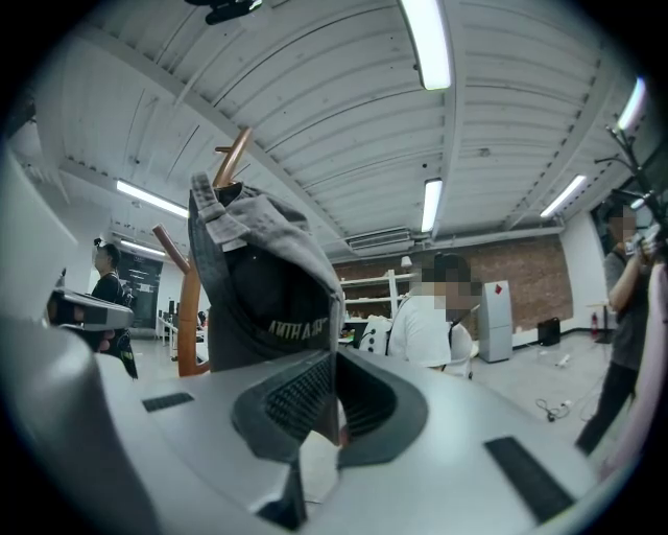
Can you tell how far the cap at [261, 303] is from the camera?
Approximately 13.3 centimetres.
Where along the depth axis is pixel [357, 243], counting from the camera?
Approximately 348.9 centimetres.
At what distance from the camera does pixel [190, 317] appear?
Approximately 19.5 centimetres.
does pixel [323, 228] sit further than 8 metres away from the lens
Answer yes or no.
No.
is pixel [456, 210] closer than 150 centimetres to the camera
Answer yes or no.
No.
